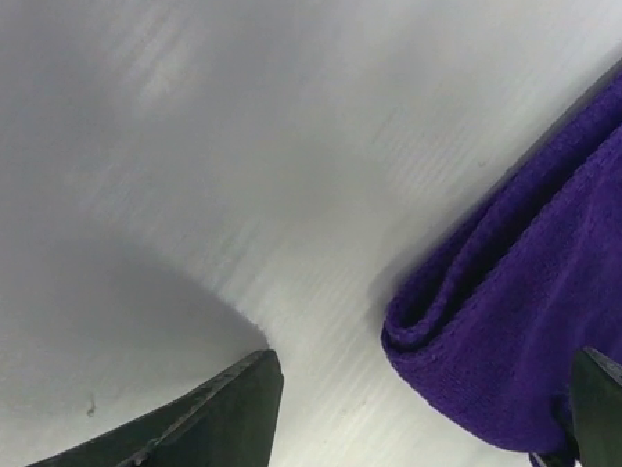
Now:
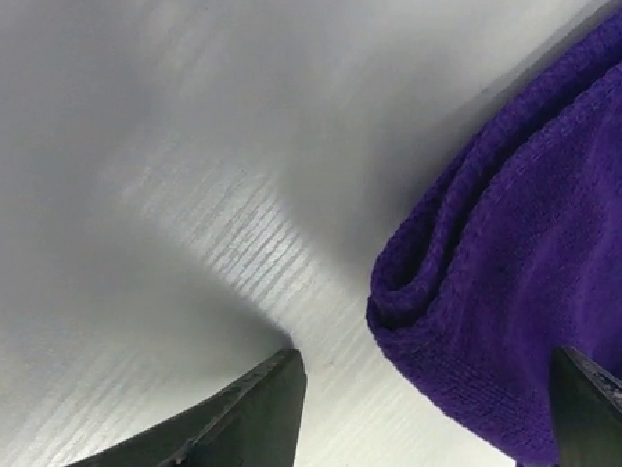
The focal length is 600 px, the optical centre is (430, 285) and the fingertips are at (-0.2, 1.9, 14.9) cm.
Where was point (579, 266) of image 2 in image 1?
[582, 294]
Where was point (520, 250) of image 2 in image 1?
[535, 294]
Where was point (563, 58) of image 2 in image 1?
[558, 137]
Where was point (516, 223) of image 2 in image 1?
[530, 273]
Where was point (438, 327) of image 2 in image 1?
[448, 362]
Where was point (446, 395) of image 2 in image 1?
[461, 411]
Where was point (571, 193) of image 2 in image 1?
[575, 244]
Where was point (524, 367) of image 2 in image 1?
[539, 382]
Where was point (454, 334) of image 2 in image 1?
[466, 360]
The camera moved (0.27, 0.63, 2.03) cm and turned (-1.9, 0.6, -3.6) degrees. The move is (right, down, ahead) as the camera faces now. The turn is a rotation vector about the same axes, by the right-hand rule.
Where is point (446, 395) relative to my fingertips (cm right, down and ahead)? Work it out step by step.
Match in image 1: (461, 411)
Lens distortion: small
Corrected for the turn = (461, 411) rotated by (1.9, -0.6, 3.6) degrees = (447, 392)
Disparity in y = 392 - 395 = -3 px, too small to triangulate
Depth ≈ 16.1 cm
Right of the camera = (x - centre x) * depth / focal length = (446 - 430) * 16.1 / 600 = 0.4 cm
Down from the camera = (y - centre y) * depth / focal length = (395 - 285) * 16.1 / 600 = 3.0 cm
From the fingertips = (right, down, depth) - fingertips = (0.4, 3.0, 16.1) - (-0.2, 1.9, 14.9) = (0.6, 1.1, 1.2) cm
Between the fingers? maybe
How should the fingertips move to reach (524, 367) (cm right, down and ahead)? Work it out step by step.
Match in image 1: (539, 382)
Lens distortion: small
Corrected for the turn = (539, 382) rotated by (1.9, -0.6, 3.6) degrees = (526, 368)
Disparity in x = 526 - 524 = 2 px, too small to triangulate
Depth ≈ 18.5 cm
Right of the camera = (x - centre x) * depth / focal length = (524 - 430) * 18.5 / 600 = 2.9 cm
Down from the camera = (y - centre y) * depth / focal length = (367 - 285) * 18.5 / 600 = 2.5 cm
From the fingertips = (right, down, depth) - fingertips = (2.9, 2.5, 18.5) - (-0.2, 1.9, 14.9) = (3.1, 0.6, 3.6) cm
Between the fingers? no
